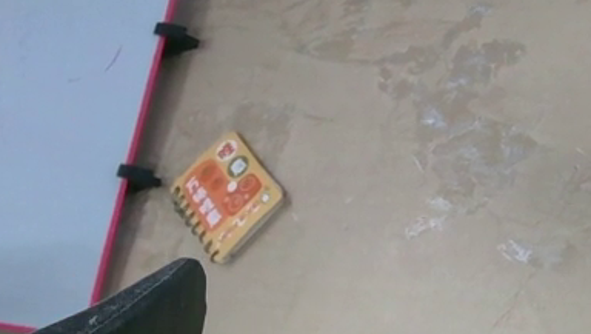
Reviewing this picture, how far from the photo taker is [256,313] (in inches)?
21.27

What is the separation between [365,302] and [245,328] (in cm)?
10.8

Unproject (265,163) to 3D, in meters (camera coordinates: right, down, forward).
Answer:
(-0.023, -0.002, 0.600)

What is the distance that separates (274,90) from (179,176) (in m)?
0.122

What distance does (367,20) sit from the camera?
23.69 inches

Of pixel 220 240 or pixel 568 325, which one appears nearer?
pixel 568 325

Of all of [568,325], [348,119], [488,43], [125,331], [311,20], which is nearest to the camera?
[125,331]

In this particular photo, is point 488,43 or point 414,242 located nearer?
point 414,242

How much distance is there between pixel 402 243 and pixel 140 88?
0.323m

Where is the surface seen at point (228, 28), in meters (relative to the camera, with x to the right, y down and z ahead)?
(-0.063, -0.139, 0.705)

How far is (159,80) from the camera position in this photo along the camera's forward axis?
73.2 cm

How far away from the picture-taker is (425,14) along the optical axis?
566 millimetres

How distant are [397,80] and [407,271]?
0.166 meters

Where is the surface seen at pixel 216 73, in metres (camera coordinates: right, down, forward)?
(-0.074, -0.092, 0.687)

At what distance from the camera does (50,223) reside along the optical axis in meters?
0.637

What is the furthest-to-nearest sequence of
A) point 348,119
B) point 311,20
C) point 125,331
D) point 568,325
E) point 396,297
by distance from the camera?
point 311,20, point 348,119, point 396,297, point 568,325, point 125,331

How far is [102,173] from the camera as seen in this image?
655 millimetres

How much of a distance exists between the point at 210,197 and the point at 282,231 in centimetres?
8.1

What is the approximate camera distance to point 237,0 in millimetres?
715

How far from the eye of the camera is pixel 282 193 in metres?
0.562

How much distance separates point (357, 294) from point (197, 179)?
0.661ft

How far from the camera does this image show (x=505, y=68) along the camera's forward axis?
50.0 centimetres

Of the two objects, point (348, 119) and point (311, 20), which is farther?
point (311, 20)
